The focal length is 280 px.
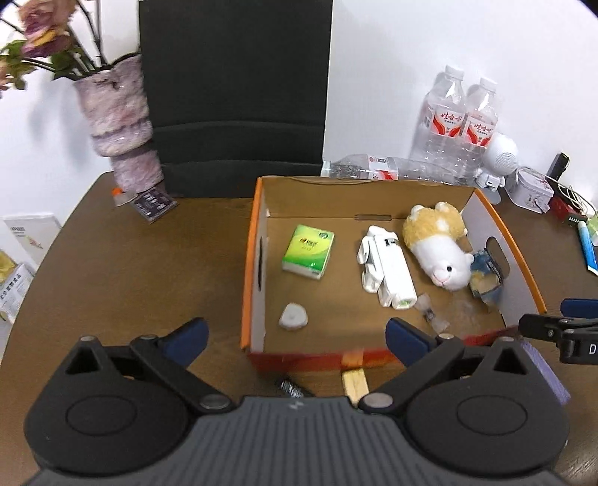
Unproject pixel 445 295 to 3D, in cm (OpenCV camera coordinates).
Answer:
(18.3, 5.4, 31.2)

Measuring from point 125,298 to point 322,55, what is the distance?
37.7 centimetres

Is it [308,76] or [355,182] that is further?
[355,182]

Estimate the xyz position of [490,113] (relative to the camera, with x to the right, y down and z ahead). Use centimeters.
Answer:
(31.9, -23.2, 34.2)

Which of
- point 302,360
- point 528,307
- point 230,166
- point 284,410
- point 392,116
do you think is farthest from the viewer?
point 392,116

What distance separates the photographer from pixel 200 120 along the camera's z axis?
33.1 cm

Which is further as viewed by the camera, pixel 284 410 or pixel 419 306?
pixel 419 306

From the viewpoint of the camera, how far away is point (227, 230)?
0.379 m

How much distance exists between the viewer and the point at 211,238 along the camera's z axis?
0.367 meters

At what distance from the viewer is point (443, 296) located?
31.1cm

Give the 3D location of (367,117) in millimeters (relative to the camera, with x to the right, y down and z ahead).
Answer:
(118, -231, 429)

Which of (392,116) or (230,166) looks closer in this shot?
(230,166)

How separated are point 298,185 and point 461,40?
14.54 inches

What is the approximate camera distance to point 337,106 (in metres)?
0.418

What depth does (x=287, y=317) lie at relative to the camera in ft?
0.933

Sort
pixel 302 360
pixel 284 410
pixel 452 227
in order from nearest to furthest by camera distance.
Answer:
pixel 284 410 → pixel 302 360 → pixel 452 227

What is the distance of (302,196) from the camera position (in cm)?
36.5

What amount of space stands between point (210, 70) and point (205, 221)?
0.698 ft

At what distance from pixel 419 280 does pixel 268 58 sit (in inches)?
12.85

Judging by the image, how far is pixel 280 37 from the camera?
9.84 inches

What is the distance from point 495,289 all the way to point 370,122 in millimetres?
333

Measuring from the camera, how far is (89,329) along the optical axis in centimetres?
26.8

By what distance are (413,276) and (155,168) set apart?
0.438m
